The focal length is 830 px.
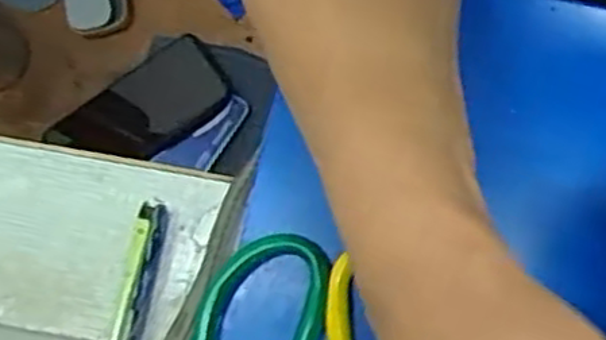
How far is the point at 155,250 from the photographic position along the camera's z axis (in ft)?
1.351

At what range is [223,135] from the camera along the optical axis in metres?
0.812

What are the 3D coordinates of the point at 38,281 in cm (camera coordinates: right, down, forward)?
(-11.9, 5.0, 42.4)

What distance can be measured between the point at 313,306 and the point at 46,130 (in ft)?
1.743

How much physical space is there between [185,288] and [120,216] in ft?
0.159

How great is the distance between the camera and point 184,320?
38.9cm

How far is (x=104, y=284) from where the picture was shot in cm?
42.0

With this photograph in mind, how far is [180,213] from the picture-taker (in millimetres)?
416

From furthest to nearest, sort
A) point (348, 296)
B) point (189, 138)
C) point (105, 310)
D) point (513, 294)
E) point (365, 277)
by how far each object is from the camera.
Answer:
point (189, 138), point (105, 310), point (348, 296), point (365, 277), point (513, 294)

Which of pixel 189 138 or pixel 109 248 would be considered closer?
pixel 109 248

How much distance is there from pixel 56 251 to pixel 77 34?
0.449 metres

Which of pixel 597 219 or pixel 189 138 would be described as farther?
pixel 189 138

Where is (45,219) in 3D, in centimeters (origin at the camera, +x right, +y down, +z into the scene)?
(-12.0, 2.2, 43.4)

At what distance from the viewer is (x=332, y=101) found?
0.265m

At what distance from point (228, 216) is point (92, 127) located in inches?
18.10

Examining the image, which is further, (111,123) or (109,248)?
(111,123)

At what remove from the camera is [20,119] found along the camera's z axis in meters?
0.817

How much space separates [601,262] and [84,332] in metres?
0.238

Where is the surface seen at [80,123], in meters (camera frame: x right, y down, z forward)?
(-0.204, -0.046, 0.836)

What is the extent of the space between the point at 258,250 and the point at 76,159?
114 millimetres

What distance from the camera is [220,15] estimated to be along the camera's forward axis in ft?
2.828

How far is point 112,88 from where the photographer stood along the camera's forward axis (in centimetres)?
84.2

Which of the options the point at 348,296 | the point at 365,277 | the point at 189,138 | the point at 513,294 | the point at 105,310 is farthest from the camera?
the point at 189,138
